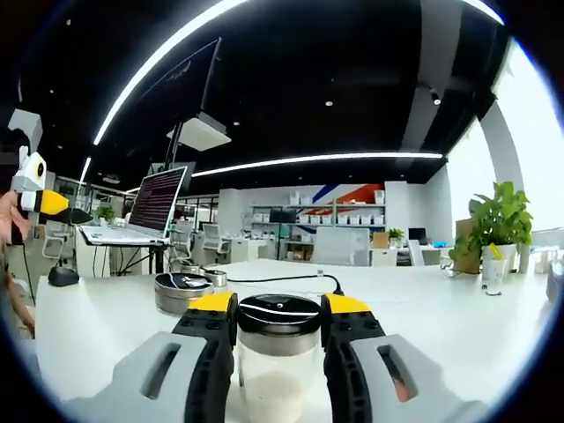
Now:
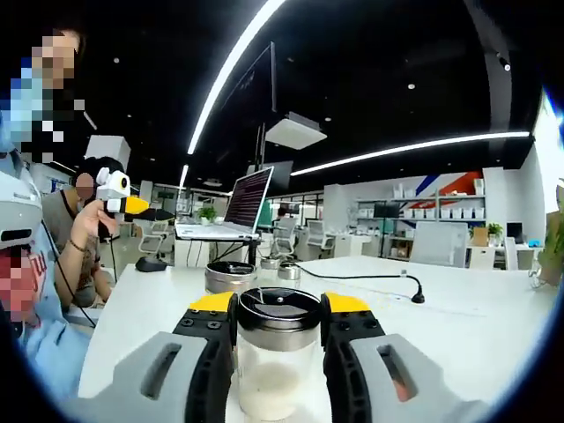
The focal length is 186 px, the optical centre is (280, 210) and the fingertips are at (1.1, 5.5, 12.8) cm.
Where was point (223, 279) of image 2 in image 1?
[180, 296]
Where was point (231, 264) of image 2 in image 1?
[186, 276]
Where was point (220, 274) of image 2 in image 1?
[176, 290]
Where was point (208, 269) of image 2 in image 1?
[158, 284]
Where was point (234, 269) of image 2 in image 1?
[190, 282]
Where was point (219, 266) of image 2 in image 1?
[171, 281]
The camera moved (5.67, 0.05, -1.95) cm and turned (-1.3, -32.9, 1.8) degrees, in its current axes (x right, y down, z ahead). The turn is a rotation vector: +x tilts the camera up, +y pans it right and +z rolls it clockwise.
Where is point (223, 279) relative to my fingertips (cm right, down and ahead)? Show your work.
In image 1: (180, 296)
Lens distortion: too large to triangulate
Depth ≈ 16.0 cm
Right of the camera ≈ -5.3 cm
Down from the camera ≈ 6.5 cm
Offset = (right, down, depth) - fingertips = (-5.3, 6.5, 16.0) - (1.1, 5.5, 12.8) = (-6.4, 1.0, 3.2) cm
Between the fingers? no
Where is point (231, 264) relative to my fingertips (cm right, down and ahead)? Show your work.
In image 1: (186, 276)
Lens distortion: too large to triangulate
Depth ≈ 19.0 cm
Right of the camera ≈ -5.3 cm
Down from the camera ≈ 5.8 cm
Offset = (right, down, depth) - fingertips = (-5.3, 5.8, 19.0) - (1.1, 5.5, 12.8) = (-6.4, 0.3, 6.2) cm
Between the fingers? no
